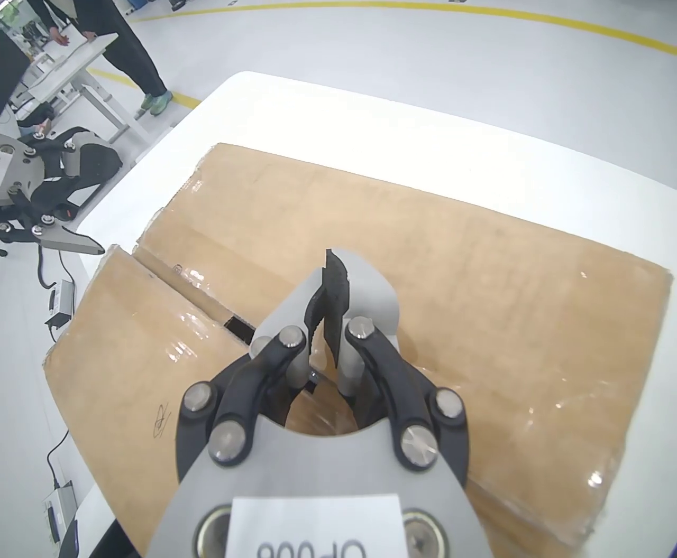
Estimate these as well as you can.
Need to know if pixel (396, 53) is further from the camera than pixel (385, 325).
Yes.
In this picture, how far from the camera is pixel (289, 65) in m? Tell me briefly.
Roughly 1.77 metres.
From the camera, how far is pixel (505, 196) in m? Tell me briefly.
It's roughly 0.29 metres from the lens.
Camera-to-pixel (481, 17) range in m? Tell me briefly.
Depth: 1.41 metres.
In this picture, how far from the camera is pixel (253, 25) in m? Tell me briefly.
Roughly 2.26 metres.
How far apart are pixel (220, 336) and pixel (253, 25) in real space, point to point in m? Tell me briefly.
3.24 metres or so.
